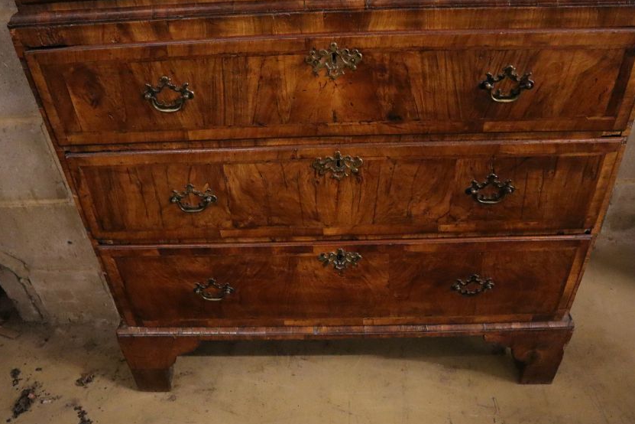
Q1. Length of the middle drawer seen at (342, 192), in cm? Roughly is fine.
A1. 93

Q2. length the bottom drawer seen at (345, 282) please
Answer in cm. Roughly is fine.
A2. 90

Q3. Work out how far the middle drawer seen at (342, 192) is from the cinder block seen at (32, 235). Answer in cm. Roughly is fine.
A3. 82

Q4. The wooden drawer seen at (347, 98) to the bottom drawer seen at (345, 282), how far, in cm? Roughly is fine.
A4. 38

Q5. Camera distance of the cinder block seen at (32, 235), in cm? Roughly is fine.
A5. 148

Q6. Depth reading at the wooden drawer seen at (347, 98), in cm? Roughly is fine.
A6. 101

